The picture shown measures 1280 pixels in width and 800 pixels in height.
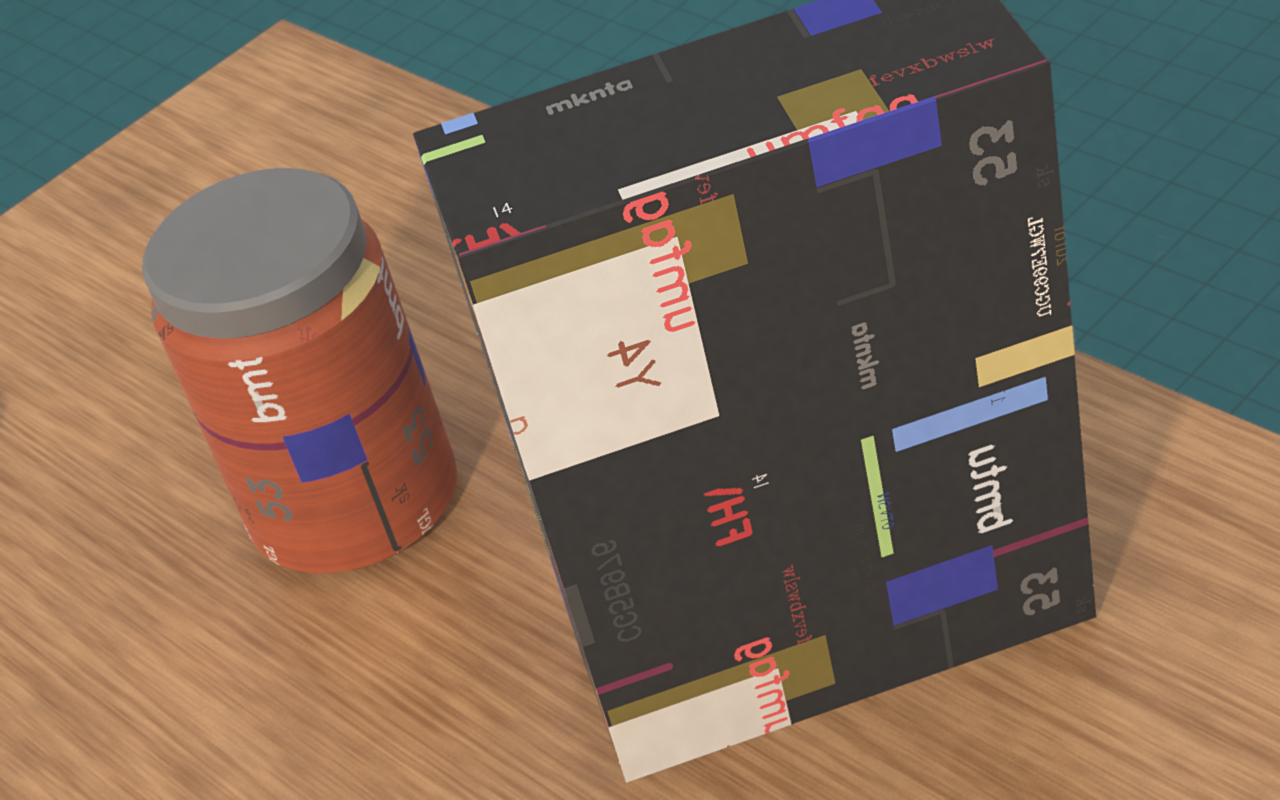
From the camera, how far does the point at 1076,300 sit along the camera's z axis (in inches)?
84.71

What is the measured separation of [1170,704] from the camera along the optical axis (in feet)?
2.24

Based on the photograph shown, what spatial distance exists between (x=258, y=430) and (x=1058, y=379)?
0.27 metres

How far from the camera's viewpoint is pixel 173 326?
73.2cm

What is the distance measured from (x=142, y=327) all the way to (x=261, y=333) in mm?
221

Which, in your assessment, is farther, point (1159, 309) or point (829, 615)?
point (1159, 309)

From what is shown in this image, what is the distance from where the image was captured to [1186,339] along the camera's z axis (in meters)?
2.08

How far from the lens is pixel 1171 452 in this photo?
0.76 metres

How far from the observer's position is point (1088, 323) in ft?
6.97

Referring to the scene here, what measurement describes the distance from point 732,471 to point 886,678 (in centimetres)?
11.3

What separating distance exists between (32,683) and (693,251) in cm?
33.7

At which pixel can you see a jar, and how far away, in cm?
(300, 368), 72.4 cm

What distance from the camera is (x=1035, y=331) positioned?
0.63 metres

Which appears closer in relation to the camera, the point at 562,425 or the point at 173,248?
the point at 562,425

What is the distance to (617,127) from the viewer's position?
0.58 m

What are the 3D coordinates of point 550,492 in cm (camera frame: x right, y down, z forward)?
(-2.5, 2.5, 61.5)

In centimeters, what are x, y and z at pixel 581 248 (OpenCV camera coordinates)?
(-1.5, -3.8, 56.6)

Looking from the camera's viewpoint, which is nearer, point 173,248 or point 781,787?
point 781,787
